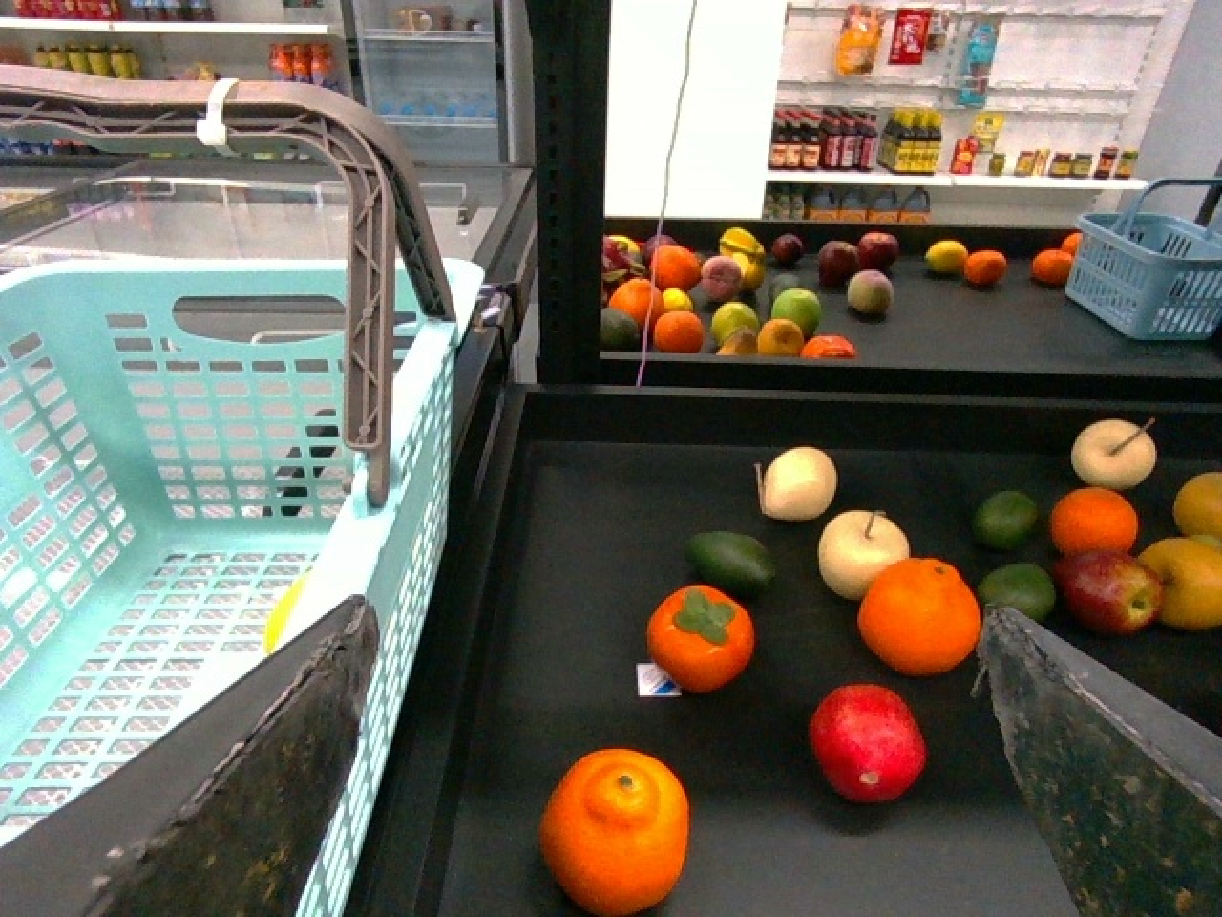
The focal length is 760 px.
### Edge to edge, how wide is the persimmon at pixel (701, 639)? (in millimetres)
Looks like 84 millimetres.

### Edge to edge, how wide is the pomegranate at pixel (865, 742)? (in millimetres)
Looks like 72 millimetres.

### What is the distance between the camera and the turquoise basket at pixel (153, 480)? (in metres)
Roughly 0.512 metres from the viewpoint.

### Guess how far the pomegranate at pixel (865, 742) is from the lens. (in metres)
Around 0.514 metres.

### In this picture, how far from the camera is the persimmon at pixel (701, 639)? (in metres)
It's roughly 0.595 metres from the lens.

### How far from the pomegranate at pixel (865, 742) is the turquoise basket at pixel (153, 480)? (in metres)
Roughly 0.514 metres in a straight line.

